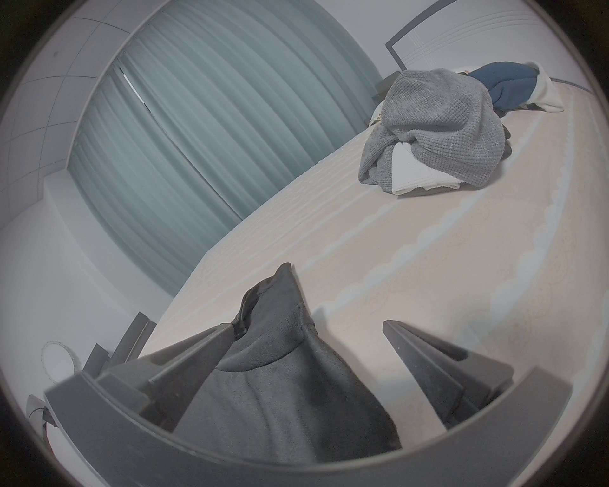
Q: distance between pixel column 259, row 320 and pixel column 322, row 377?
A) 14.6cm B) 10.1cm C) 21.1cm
B

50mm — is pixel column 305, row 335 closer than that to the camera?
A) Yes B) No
B

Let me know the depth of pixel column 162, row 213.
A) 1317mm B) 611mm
A

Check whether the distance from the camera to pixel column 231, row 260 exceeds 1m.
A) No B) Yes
A

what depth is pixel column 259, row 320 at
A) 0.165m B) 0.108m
A

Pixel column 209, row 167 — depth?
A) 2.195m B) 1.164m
B

